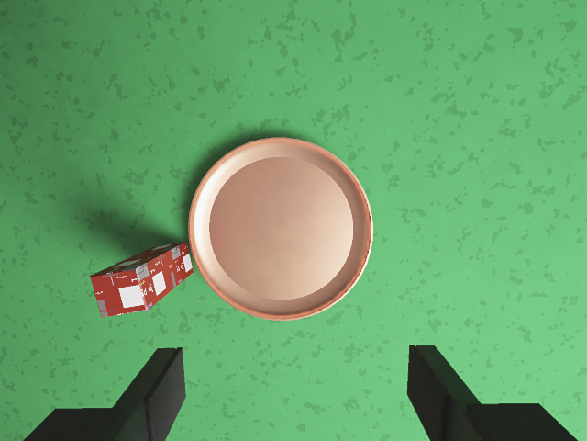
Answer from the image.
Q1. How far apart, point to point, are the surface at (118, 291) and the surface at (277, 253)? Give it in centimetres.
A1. 11.7

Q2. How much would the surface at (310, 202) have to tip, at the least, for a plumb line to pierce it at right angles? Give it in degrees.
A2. 0

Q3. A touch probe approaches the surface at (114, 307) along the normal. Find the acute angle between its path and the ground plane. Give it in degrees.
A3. 90

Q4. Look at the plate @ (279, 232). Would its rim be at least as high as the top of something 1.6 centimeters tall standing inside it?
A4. no

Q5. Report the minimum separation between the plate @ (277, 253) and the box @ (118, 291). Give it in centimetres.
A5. 0.7

